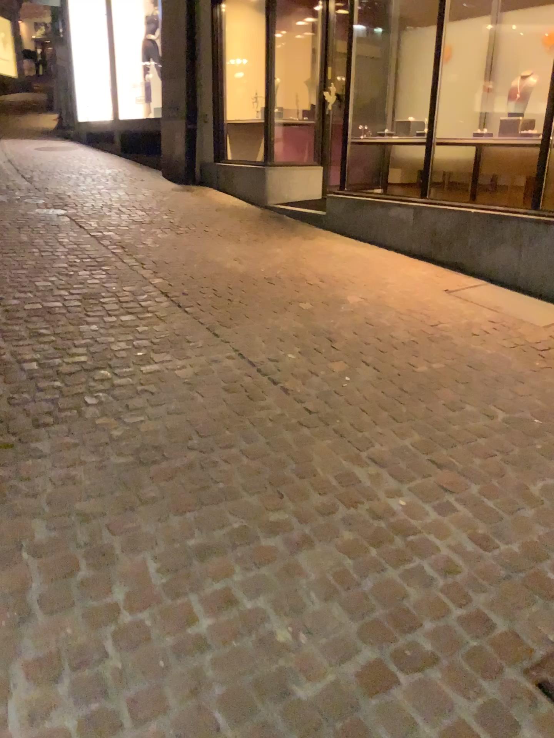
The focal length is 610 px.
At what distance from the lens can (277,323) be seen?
368 cm

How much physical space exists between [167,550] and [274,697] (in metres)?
0.57

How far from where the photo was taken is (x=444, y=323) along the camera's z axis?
12.6ft

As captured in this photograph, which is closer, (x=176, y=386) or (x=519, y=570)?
(x=519, y=570)

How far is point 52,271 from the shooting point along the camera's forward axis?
4.29 meters

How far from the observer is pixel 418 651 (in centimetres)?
155

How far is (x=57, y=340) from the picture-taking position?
3189 millimetres

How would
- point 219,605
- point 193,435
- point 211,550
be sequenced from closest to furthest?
1. point 219,605
2. point 211,550
3. point 193,435

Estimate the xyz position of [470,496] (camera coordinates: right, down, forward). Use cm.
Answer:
(69, 48, 218)

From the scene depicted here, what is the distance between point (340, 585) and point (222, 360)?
1593 mm

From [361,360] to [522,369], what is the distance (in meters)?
0.86

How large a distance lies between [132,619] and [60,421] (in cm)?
108

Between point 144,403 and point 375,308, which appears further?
point 375,308

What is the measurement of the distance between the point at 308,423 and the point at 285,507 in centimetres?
59

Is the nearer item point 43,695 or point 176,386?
point 43,695

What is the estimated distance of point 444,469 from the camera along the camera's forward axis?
2.33m

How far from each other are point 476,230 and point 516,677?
402cm

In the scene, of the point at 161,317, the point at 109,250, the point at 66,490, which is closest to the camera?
the point at 66,490

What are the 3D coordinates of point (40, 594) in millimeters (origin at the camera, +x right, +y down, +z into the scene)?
(-628, 621, 1630)

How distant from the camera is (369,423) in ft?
8.63

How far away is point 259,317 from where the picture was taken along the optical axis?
148 inches

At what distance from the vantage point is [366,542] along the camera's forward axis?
1921 millimetres

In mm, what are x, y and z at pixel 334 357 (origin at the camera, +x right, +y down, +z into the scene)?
(313, -18, 3258)
